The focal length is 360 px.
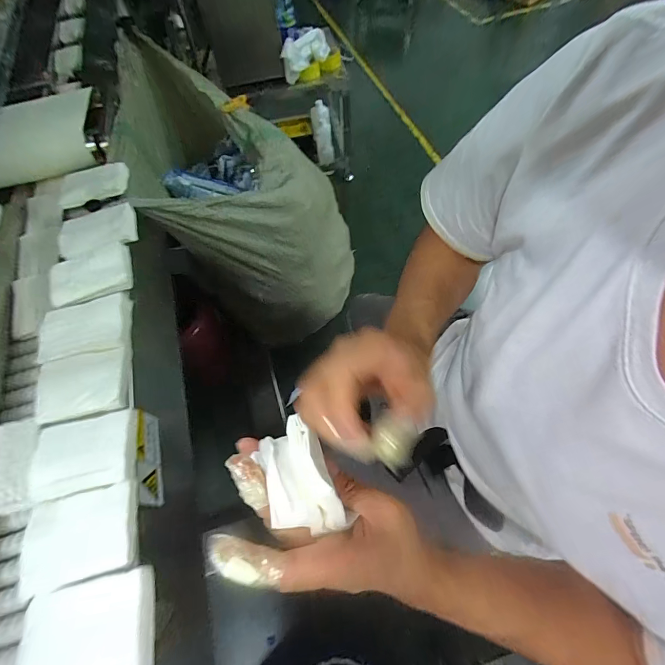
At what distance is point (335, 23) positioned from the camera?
2054 millimetres

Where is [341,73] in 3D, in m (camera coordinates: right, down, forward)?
(0.042, -1.139, 1.567)

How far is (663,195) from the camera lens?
0.584 feet

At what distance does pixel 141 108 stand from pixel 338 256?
0.68 m

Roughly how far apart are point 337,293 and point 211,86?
0.67 m

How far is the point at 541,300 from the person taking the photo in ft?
0.81

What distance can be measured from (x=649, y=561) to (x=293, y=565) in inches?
8.39

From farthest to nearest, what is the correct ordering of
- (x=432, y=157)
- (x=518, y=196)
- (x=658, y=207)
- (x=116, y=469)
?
1. (x=432, y=157)
2. (x=116, y=469)
3. (x=518, y=196)
4. (x=658, y=207)

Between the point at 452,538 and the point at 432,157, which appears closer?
the point at 452,538

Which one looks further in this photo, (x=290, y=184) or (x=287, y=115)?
(x=287, y=115)

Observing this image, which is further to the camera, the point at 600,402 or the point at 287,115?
the point at 287,115

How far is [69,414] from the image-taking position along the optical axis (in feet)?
1.25

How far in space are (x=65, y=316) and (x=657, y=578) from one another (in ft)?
1.93

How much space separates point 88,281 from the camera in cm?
46.8

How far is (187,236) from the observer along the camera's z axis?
26.90 inches

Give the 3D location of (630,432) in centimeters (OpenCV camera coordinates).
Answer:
(16.2, 5.4, 19.4)

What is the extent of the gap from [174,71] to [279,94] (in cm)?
66.5

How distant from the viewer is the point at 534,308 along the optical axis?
254 mm

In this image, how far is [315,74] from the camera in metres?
1.45

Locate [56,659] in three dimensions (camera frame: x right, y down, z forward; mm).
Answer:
(-223, 264, 289)

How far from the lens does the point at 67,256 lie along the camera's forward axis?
0.49 m

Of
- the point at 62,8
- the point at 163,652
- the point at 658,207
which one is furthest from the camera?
the point at 62,8

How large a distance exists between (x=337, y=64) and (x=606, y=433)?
1792 mm
